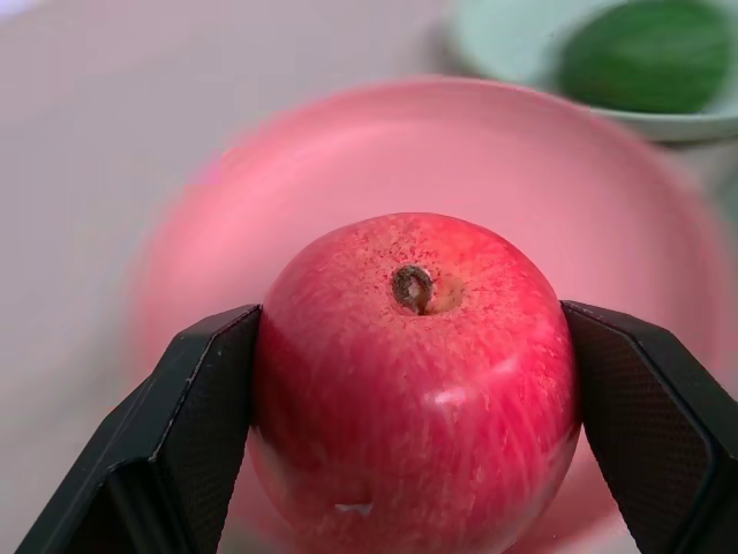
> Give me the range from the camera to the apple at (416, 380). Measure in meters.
0.071 m
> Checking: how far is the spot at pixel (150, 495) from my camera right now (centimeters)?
5.9 cm
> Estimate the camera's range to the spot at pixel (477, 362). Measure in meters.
0.074 m
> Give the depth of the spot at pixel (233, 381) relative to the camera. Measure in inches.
3.3 in
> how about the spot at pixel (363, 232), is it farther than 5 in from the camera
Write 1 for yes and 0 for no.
0
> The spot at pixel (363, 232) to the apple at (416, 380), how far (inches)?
1.4 in
